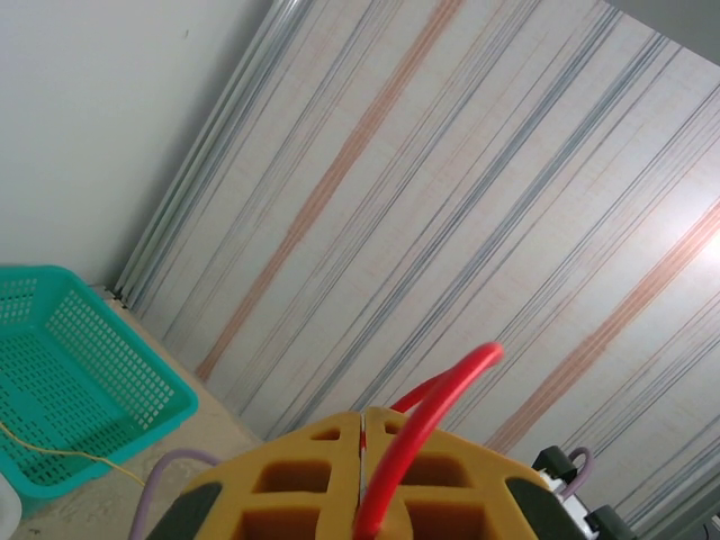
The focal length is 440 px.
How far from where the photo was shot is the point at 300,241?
33.19 inches

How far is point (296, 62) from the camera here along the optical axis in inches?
31.96

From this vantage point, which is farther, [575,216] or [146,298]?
[146,298]

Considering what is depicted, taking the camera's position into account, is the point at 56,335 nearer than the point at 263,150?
Yes

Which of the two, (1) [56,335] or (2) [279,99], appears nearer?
(1) [56,335]

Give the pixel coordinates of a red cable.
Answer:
(433, 417)

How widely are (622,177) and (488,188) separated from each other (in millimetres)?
199

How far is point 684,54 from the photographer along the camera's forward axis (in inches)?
24.85

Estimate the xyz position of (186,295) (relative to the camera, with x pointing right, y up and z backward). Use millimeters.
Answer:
(-361, -60, -933)

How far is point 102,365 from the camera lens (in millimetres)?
701

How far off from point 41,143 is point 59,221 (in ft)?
0.569

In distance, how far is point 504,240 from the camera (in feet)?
2.399

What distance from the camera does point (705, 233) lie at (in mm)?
642

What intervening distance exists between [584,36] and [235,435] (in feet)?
2.914

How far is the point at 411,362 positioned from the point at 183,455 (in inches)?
15.96

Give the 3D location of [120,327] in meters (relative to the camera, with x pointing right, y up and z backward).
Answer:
(-0.376, -0.097, -0.698)

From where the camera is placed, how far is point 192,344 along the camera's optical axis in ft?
3.076

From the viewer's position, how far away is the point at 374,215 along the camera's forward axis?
79.5 cm
